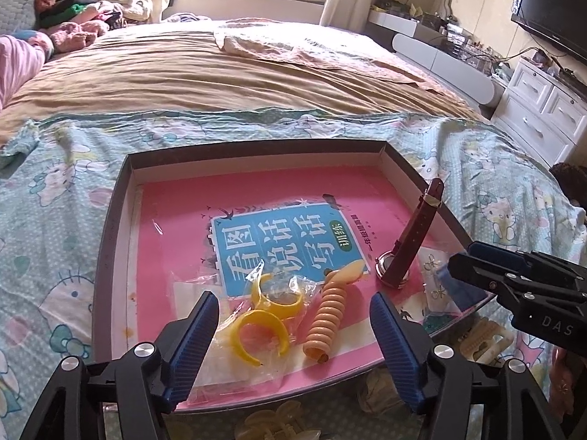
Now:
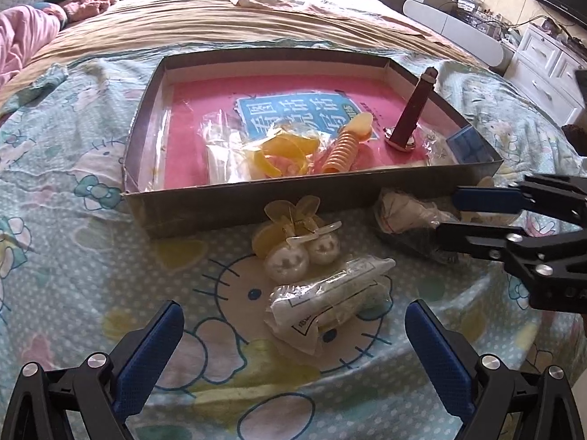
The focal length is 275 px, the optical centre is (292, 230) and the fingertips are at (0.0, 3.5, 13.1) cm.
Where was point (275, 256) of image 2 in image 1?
out of view
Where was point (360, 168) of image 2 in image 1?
[347, 329]
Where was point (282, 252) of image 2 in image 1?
out of view
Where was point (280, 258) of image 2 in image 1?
out of view
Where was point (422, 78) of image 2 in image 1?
[425, 200]
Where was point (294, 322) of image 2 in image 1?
out of view
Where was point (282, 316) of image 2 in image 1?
out of view
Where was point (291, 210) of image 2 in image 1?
[271, 419]
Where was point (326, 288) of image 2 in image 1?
out of view
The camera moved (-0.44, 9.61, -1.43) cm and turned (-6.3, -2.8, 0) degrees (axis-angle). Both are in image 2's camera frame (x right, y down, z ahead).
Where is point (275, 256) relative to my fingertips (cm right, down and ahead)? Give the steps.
Same point in image 1: out of view, so can't triangulate
Depth: about 13.4 cm
Right of the camera = (x - centre x) * depth / focal length = (275 - 292) * 13.4 / 275 = -0.8 cm
Down from the camera = (y - centre y) * depth / focal length = (256 - 230) * 13.4 / 275 = 1.3 cm
From the fingertips = (right, down, depth) - fingertips = (-0.8, 1.3, 13.4) - (0.0, 3.5, 13.1) = (-0.8, -2.2, 0.3) cm
Between the fingers? no
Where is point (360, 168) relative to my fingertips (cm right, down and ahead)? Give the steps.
Same point in image 1: (347, 329)
Lens distortion: small
Corrected for the turn = (347, 329) rotated by (6.3, 2.8, 0) degrees = (359, 297)
Parallax in y = 297 - 168 = 129 px
Pixels from centre = 297 - 230 = 67 px
Depth = (focal length * move down - pixels from centre * move ahead) / parallax = (275 * 9.61 - 67 * (-1.43)) / 129 = (2642.75 - (-95.81)) / 129 = 2738.56 / 129 = 21.2 cm
Right of the camera: about 5.5 cm
Down from the camera: about -5.0 cm
From the fingertips = (right, down, depth) - fingertips = (5.5, -5.0, 21.2) - (0.0, 3.5, 13.1) = (5.5, -8.5, 8.1) cm
Between the fingers? no
